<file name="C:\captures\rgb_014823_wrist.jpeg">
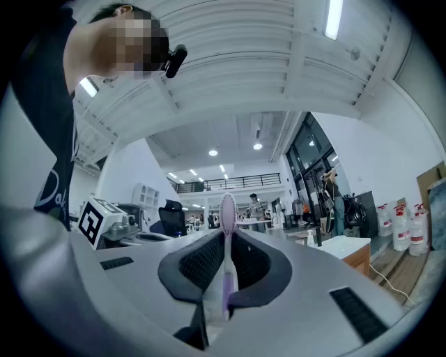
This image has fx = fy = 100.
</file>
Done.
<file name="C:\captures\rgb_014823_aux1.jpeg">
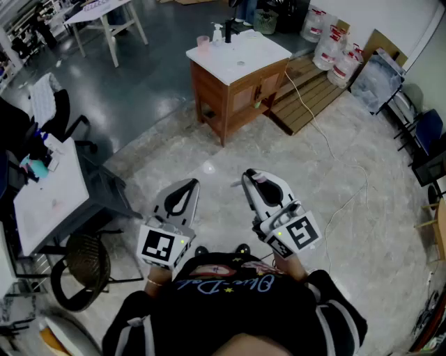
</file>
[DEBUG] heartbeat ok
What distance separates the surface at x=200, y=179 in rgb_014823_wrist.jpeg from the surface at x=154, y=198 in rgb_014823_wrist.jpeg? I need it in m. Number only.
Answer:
4.40
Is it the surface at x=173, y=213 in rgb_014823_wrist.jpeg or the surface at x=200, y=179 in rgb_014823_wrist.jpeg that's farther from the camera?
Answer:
surface at x=200, y=179 in rgb_014823_wrist.jpeg
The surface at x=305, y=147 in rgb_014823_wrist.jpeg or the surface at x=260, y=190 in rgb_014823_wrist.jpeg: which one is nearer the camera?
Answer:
surface at x=305, y=147 in rgb_014823_wrist.jpeg
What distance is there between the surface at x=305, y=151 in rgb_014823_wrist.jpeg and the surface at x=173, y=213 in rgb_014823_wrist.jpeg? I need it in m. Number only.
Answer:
5.65
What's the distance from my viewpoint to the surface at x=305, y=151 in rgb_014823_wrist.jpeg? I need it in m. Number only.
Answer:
4.26
